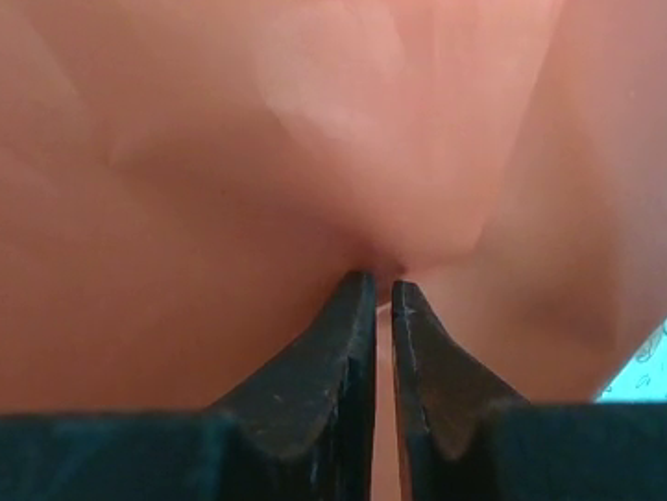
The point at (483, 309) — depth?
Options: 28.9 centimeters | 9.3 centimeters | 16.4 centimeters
16.4 centimeters
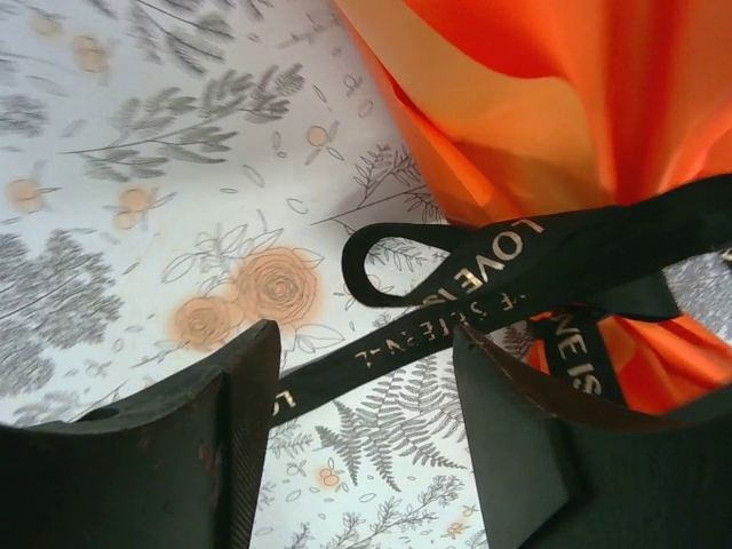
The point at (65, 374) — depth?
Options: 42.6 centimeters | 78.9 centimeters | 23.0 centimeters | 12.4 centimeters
23.0 centimeters
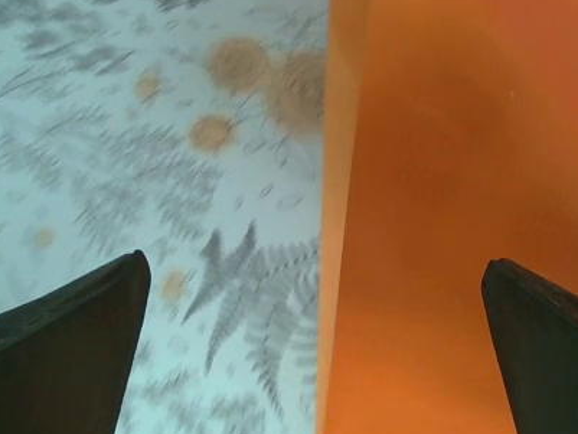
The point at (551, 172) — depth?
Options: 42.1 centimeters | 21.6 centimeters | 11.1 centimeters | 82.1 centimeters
21.6 centimeters
